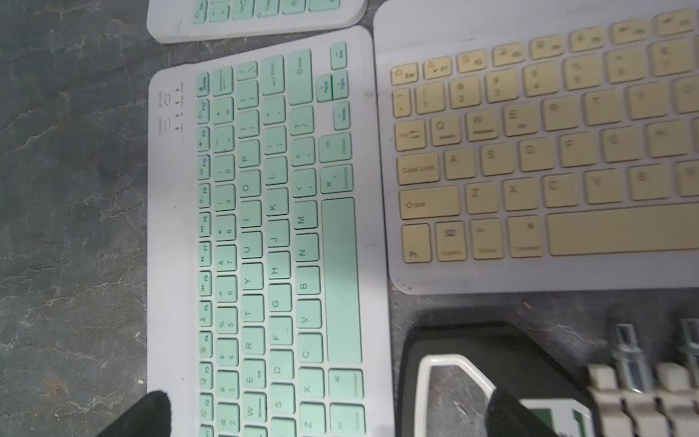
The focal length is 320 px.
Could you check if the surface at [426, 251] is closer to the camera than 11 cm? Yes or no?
No.
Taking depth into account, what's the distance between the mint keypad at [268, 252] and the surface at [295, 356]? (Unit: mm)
About 60 mm.
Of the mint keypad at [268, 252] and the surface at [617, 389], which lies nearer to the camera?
The surface at [617, 389].
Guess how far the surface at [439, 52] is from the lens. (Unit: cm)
About 18.6 cm.
